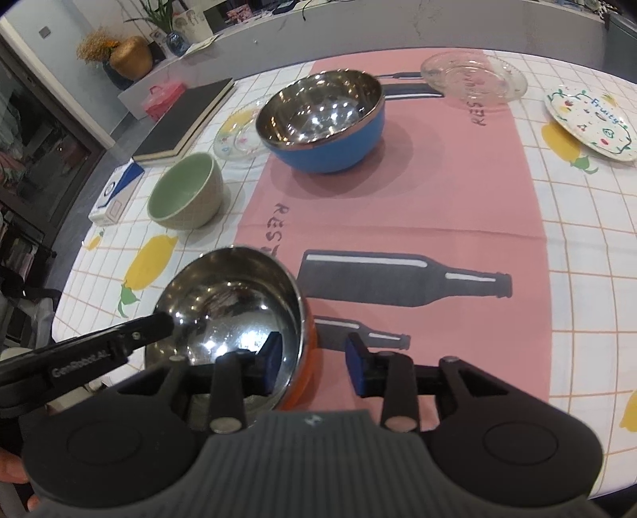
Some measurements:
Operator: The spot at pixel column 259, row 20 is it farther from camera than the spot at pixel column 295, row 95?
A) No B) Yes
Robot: B) Yes
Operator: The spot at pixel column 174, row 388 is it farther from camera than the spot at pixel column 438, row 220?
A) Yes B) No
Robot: B) No
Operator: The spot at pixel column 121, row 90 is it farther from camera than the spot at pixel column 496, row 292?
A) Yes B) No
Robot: A) Yes
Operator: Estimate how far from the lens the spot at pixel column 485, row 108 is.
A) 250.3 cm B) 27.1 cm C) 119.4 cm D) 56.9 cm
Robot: B) 27.1 cm
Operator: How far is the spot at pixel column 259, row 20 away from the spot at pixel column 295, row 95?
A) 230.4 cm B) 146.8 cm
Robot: B) 146.8 cm
